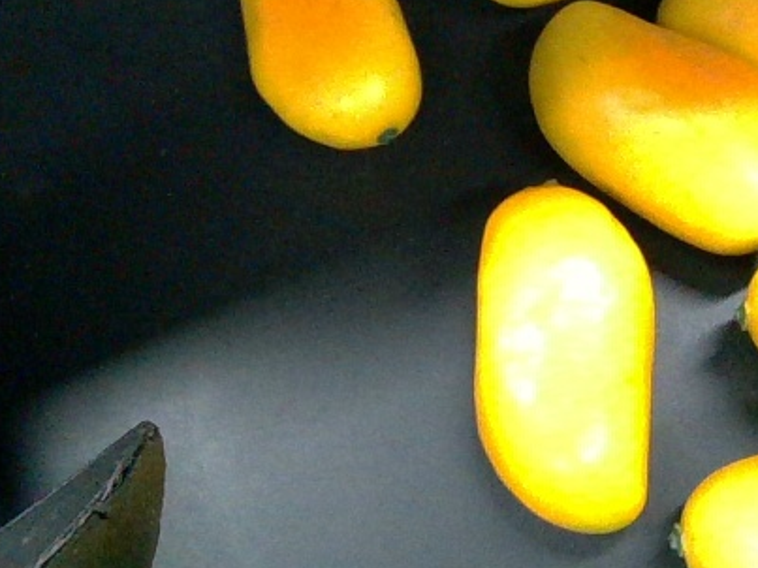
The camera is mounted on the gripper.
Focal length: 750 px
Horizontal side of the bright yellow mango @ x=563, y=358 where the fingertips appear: left
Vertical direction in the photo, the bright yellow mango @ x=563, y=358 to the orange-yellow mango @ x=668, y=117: up.
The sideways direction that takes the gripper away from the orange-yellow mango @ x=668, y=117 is left.
